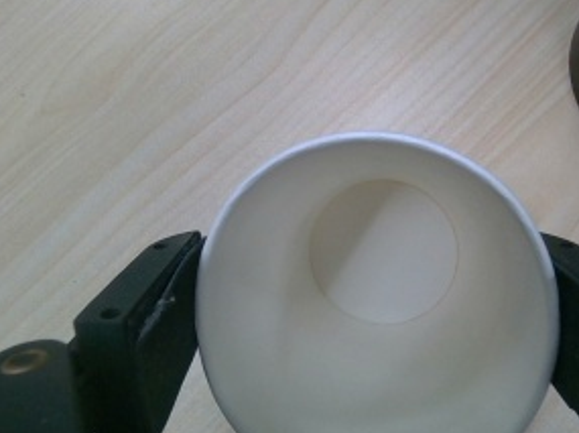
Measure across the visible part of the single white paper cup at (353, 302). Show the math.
Actual size ≈ 6.8 cm
Edge pixels: (198, 302), (555, 302)
Size in the image = 555 - 198 = 357 px
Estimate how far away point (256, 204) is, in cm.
9.5
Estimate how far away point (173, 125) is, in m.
0.189
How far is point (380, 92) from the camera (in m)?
0.187
